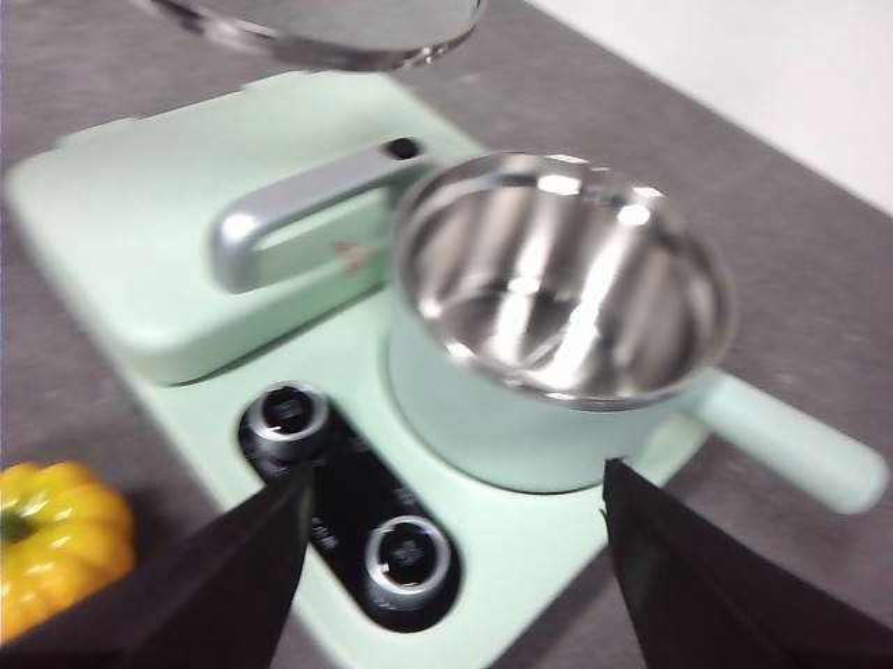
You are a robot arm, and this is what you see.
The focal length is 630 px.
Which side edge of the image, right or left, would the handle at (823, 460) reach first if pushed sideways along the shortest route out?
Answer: right
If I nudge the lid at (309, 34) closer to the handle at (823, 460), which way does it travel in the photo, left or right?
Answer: right
